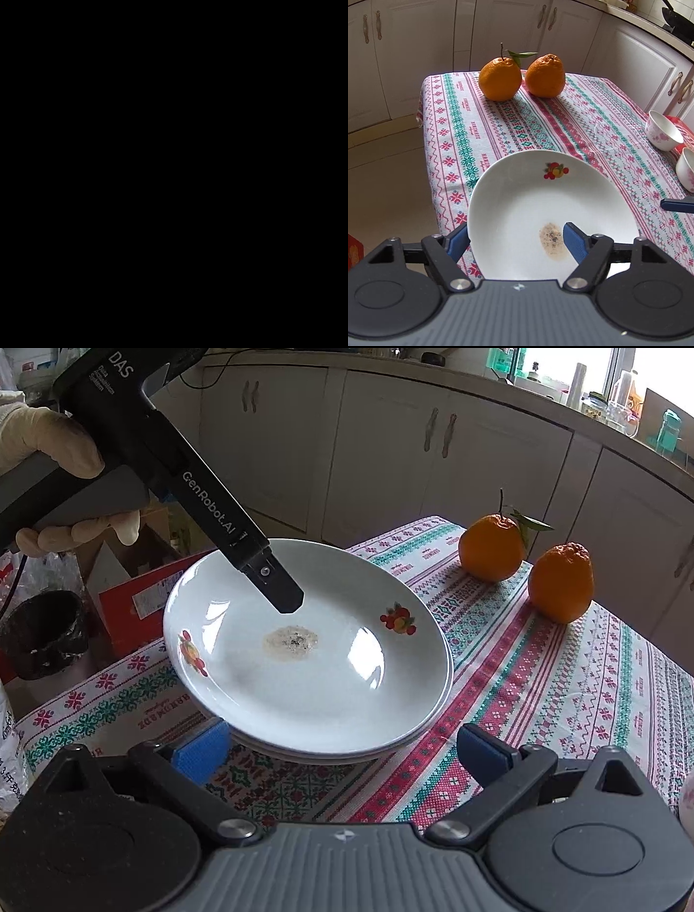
Can you tell me whether the top plate located at (x=308, y=657) or the spot at pixel (x=296, y=375) is closer to the camera?
top plate located at (x=308, y=657)
The spot at pixel (x=442, y=691) is how far from the camera? I need it in cm. Roughly is fine. Number only.
19
What's the depth of the spot at pixel (x=396, y=429) in this frame? I need it in cm. Roughly is fine. Number only.
102
What is the distance between the camera and the spot at pixel (x=63, y=506)? I need it in cm. Roughly is fine. Number only.
15
distance from the spot at pixel (x=63, y=506) to the top plate located at (x=308, y=657)? I need it in cm. Roughly is fine. Number only.
18
